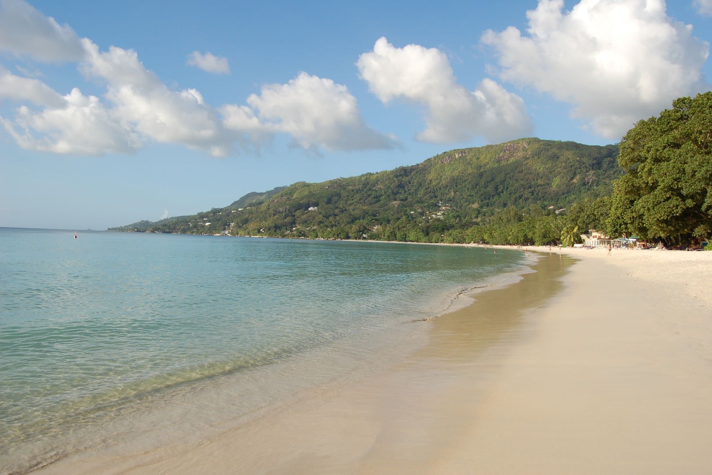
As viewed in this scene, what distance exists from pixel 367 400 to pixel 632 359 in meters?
5.64

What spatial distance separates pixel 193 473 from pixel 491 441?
3582 millimetres

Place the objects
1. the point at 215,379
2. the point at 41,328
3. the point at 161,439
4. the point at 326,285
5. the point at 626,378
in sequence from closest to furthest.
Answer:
the point at 161,439 → the point at 626,378 → the point at 215,379 → the point at 41,328 → the point at 326,285

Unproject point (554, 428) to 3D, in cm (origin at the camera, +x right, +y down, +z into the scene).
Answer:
(258, 248, 535)

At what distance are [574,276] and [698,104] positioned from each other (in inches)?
933

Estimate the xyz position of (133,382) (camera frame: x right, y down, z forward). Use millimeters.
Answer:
(-4502, 2934, 8328)

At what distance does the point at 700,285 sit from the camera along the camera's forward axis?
1880cm

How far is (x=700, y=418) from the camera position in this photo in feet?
17.7

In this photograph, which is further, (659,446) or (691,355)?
(691,355)

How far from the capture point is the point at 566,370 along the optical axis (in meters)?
7.94

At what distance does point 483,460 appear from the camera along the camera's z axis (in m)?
4.62

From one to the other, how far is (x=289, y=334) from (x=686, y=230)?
46627 mm

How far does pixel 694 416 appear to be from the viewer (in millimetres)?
5449

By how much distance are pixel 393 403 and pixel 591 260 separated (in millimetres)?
54183

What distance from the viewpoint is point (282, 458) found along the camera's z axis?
16.4 ft

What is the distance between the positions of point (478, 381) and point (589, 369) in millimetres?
2268

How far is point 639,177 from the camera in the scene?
44.0 meters

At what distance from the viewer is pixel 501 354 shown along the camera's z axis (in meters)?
9.49

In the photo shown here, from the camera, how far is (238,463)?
16.3 ft

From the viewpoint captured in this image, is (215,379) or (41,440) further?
(215,379)

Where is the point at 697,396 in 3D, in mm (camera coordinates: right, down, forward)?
(5135, 2387, 6176)

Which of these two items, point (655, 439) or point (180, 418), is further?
point (180, 418)

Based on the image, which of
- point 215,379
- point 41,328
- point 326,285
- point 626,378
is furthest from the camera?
point 326,285
